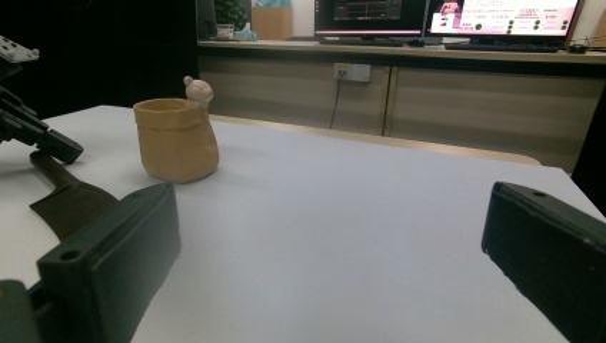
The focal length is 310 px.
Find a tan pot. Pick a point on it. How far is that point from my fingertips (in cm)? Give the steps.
Where the fingertips would meet: pixel (327, 189), depth ≈ 11.2 cm
Tan pot: pixel (177, 140), depth ≈ 31.1 cm
Forward = object depth - fingertip depth = 31.1 - 11.2 = 19.9 cm
Right of the fingertips ≈ -13.4 cm
Down from the fingertips ≈ -3.7 cm
Distance = √(forward² + right² + down²) = √(19.9² + (-13.4)² + (-3.7)²) = 24.3 cm
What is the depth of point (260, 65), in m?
1.597
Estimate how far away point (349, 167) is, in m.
0.366
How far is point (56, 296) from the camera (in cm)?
5.0
